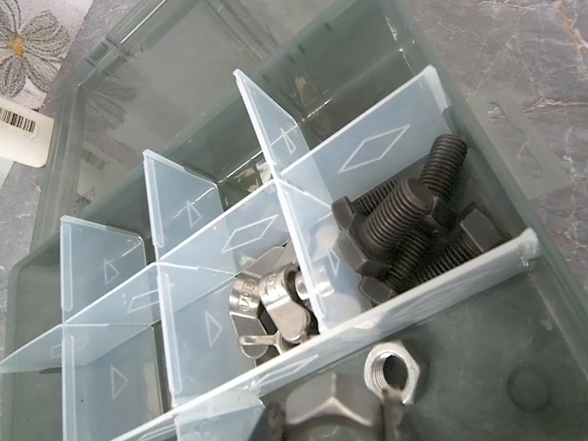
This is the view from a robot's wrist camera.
Query: Would translating the loose nut in the image's +x direction increase its horizontal distance from the gripper?
Result: yep
Query: In the direction the gripper is pointing, would moving 7 centimetres leave the fingertips short of the loose nut?
Result: nope
